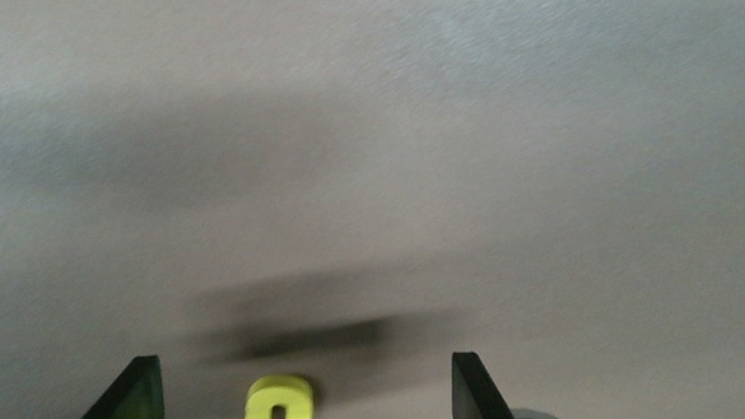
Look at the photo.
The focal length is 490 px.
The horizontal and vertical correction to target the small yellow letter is 0.7 cm to the left and 1.6 cm down.
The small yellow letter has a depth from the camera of 17.4 cm.
